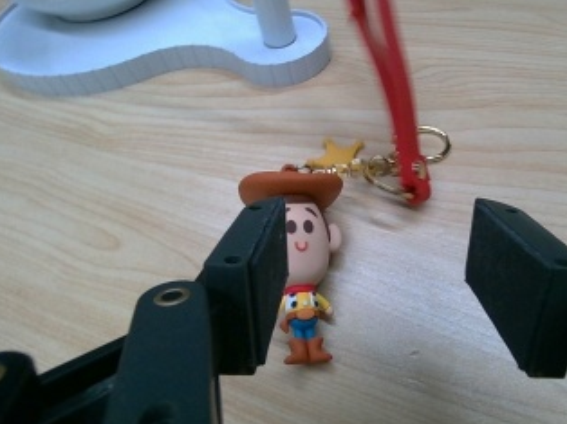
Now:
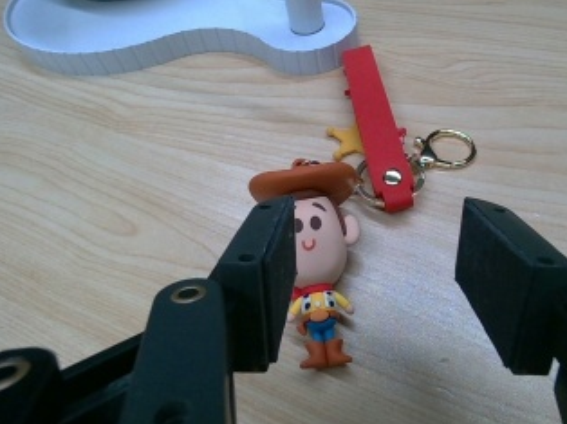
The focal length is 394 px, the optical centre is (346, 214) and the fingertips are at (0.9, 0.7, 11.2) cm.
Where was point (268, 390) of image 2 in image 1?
[248, 389]
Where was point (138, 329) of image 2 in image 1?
[121, 335]
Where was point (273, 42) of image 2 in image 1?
[247, 56]
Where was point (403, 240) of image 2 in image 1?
[376, 242]
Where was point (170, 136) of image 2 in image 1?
[150, 151]
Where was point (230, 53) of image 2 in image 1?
[206, 68]
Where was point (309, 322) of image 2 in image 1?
[294, 319]
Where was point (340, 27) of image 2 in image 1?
[311, 39]
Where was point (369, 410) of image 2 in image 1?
[346, 403]
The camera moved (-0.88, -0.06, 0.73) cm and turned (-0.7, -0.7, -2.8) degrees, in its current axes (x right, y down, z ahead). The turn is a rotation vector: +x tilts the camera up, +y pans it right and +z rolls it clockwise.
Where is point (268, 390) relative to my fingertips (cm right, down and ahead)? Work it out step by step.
Same point in image 1: (248, 389)
Lens distortion: small
Without the rotation = (248, 389) rotated by (0.7, 0.7, 2.8) degrees = (245, 378)
Shift in x = 245 − 268 = -23 px
Pixels from centre = 245 − 346 = -101 px
Depth = (focal length × move right − pixels from centre × move ahead) / shift = (394 × (-0.88) − (-101) × 0.73) / (-23) = (-346.72 − (-73.73)) / (-23) = -272.99 / (-23) = 11.9 cm
Right of the camera = (x − centre x) × depth / focal length = (268 − 346) × 11.9 / 394 = -2.4 cm
Down from the camera = (y − centre y) × depth / focal length = (390 − 214) × 11.9 / 394 = 5.3 cm
From the fingertips = (right, down, depth) − fingertips = (-2.4, 5.3, 11.9) − (0.9, 0.7, 11.2) = (-3.3, 4.6, 0.7) cm
Would closing now pinch that exact spot? no
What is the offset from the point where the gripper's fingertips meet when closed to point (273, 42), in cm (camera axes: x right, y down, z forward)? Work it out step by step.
Same point in image 1: (247, 56)
Lens distortion: small
Without the rotation = (247, 56) rotated by (0.7, 0.7, 2.8) degrees = (260, 46)
Shift in x = 260 − 273 = -13 px
Pixels from centre = 260 − 346 = -86 px
Depth = (focal length × move right − pixels from centre × move ahead) / shift = (394 × (-0.88) − (-86) × 0.73) / (-13) = (-346.72 − (-62.78)) / (-13) = -283.94 / (-13) = 21.8 cm
Right of the camera = (x − centre x) × depth / focal length = (273 − 346) × 21.8 / 394 = -4.0 cm
Down from the camera = (y − centre y) × depth / focal length = (42 − 214) × 21.8 / 394 = -9.5 cm
From the fingertips = (right, down, depth) − fingertips = (-4.0, -9.5, 21.8) − (0.9, 0.7, 11.2) = (-4.9, -10.2, 10.6) cm
Would closing now pinch that exact spot? no
